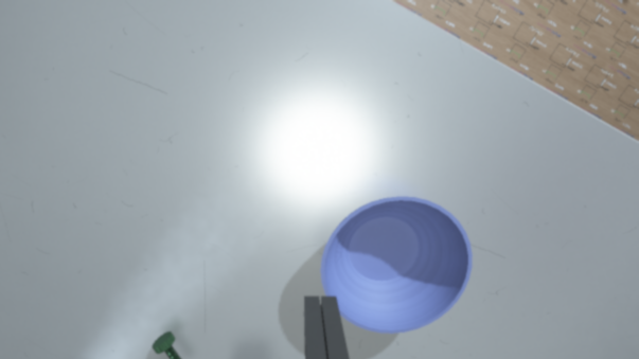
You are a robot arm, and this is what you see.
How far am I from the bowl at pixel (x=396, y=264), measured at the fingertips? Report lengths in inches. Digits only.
5.7
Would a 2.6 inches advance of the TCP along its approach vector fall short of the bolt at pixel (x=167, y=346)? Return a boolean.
true
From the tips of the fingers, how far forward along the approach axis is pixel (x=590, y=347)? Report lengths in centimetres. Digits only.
11.3
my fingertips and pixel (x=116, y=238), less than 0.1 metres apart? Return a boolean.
false
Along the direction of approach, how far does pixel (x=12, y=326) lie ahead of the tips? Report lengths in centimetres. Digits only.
11.6
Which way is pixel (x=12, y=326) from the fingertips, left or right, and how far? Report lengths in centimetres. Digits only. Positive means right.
-28.9
